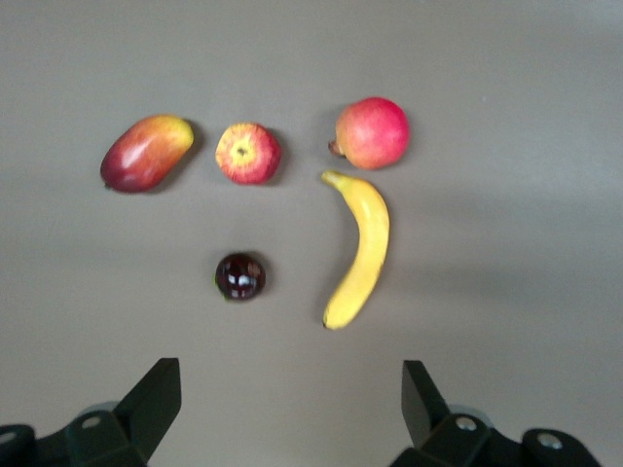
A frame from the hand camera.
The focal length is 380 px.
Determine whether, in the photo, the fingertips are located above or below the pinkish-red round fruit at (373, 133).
below

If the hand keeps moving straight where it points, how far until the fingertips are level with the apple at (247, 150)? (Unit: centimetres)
24.7 cm

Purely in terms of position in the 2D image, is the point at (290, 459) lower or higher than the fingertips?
lower

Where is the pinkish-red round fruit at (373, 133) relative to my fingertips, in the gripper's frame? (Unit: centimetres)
right: 6.9 cm; up: 14.7 cm; forward: 22.9 cm

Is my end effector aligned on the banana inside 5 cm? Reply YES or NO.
NO

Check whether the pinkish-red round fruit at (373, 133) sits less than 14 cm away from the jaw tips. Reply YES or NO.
NO

